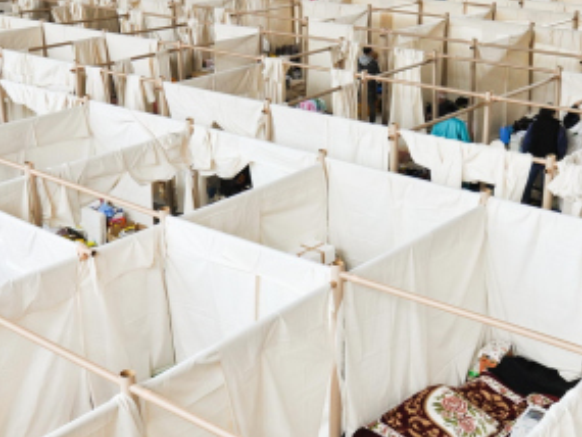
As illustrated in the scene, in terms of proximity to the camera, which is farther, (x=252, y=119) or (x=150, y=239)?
(x=252, y=119)

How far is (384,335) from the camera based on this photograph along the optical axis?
627 cm

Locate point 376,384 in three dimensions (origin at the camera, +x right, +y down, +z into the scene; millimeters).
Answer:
(650, 1252, 6342)

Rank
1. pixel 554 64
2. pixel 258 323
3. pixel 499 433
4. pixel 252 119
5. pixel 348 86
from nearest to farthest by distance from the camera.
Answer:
pixel 258 323 → pixel 499 433 → pixel 252 119 → pixel 348 86 → pixel 554 64

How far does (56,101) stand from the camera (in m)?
10.2

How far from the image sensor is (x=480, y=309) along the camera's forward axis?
7.30 metres

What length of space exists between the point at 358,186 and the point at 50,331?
309 cm

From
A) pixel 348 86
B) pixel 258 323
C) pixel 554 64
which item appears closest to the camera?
pixel 258 323

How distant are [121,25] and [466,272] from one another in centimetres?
1192

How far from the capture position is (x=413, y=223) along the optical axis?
7.62 metres

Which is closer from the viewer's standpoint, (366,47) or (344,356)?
(344,356)

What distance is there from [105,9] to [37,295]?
12610 millimetres

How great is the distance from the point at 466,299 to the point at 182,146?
3.49 meters

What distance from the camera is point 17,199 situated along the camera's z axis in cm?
775

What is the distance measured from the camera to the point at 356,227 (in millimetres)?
8088

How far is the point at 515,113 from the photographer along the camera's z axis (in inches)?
532

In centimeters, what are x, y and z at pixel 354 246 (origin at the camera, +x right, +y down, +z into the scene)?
(62, 27, 821)

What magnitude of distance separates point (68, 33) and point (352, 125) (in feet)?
23.5

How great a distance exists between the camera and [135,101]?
11.2m

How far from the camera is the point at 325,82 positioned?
1434 centimetres

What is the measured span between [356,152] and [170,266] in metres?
2.93

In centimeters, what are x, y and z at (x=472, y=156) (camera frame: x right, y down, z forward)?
(179, -61, 818)
